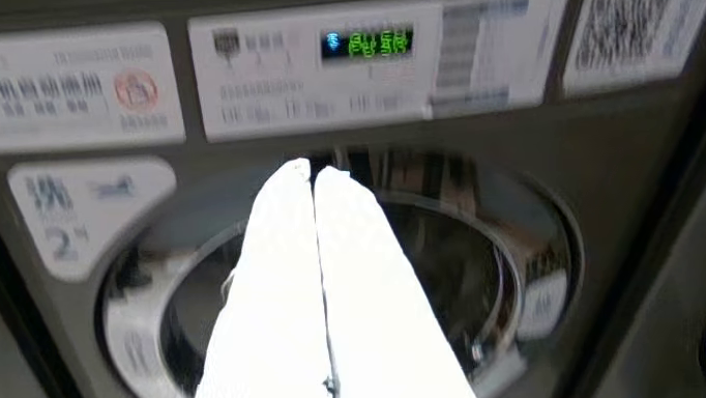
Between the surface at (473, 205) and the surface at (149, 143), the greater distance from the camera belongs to the surface at (473, 205).
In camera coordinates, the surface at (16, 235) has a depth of 61.8 centimeters.
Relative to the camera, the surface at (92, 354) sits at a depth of 75.7 centimeters.
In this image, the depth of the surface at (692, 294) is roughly 82.9 centimeters.
